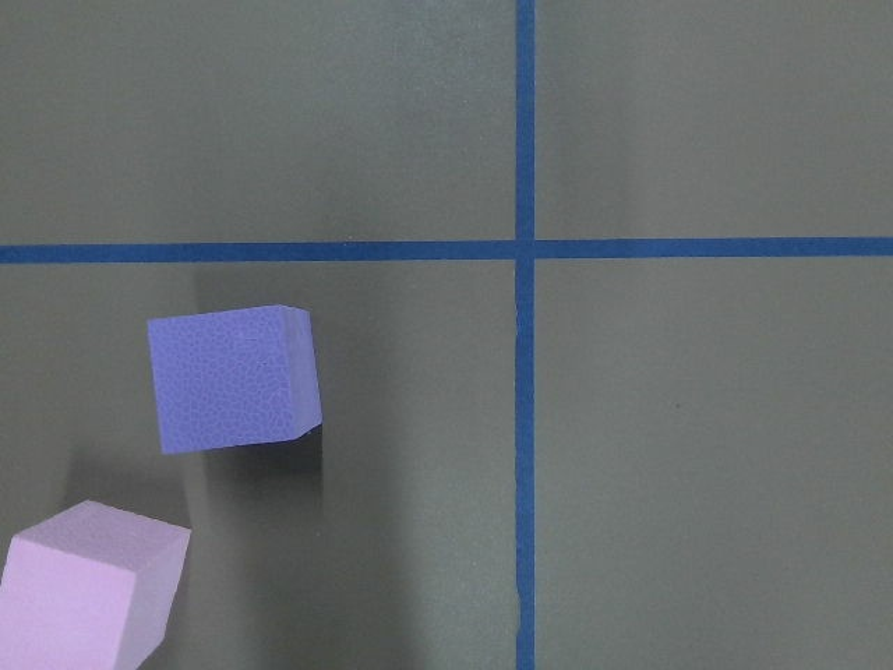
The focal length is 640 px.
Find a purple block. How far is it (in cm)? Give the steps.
Position in the image: (233, 373)
Edge pixels: (227, 312), (243, 444)
Size in pixels = sqrt((243 - 227)^2 + (444 - 312)^2) = 133 px
Physical size: about 5.9 cm
Distance from the camera = focal length * physical size / size in pixels = 640 * 5.9 / 133 = 28.4 cm
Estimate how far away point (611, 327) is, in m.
0.342
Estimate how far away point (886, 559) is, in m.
0.341
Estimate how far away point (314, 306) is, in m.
0.345
